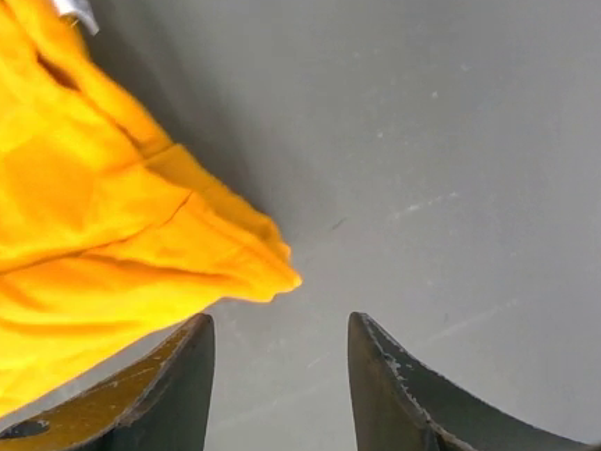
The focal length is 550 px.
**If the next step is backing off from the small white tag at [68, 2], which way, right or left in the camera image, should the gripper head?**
right

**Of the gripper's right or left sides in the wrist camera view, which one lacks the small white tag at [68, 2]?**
right

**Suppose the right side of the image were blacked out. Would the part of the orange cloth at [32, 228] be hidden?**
no

